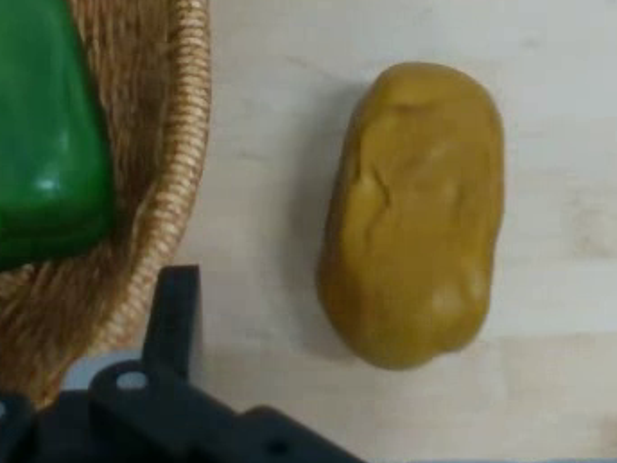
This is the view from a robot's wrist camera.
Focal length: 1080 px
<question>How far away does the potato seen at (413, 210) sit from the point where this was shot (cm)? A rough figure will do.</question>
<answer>31 cm</answer>
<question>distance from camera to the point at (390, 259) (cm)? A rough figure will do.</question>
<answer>31 cm</answer>
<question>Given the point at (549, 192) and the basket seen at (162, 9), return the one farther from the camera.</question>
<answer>the point at (549, 192)</answer>
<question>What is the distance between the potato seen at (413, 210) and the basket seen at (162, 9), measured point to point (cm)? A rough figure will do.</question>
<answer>10 cm</answer>
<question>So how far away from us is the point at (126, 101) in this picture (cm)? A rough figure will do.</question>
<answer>35 cm</answer>
